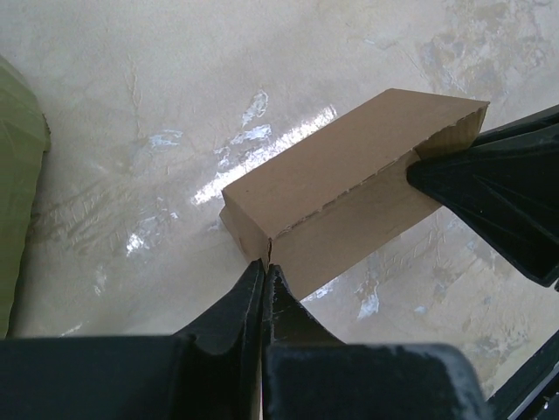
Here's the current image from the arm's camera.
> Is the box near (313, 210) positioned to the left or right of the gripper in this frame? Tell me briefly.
Right, that's it.
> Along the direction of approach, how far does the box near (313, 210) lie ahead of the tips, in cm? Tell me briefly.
Around 1.0 cm to go.
